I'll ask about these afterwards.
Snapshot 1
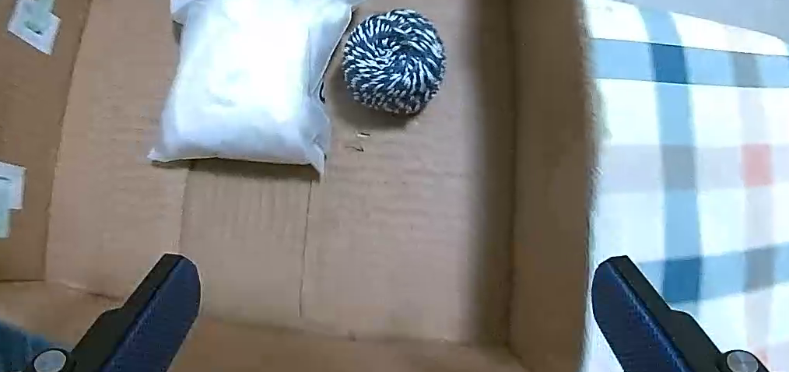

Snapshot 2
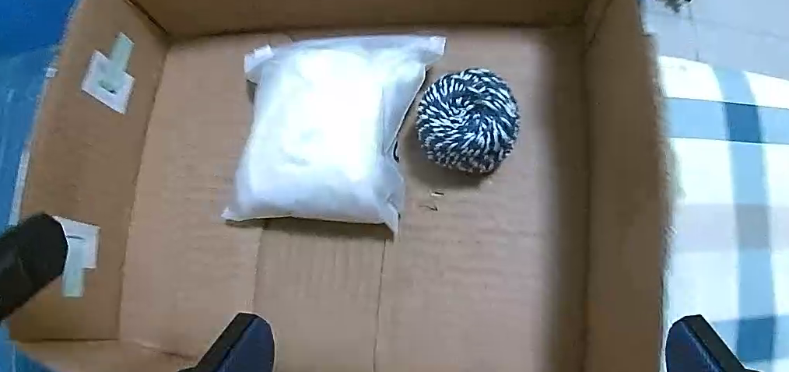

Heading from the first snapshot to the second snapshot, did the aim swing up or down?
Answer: up
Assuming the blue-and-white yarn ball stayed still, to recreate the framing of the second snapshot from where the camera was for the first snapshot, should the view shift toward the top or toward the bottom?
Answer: toward the top
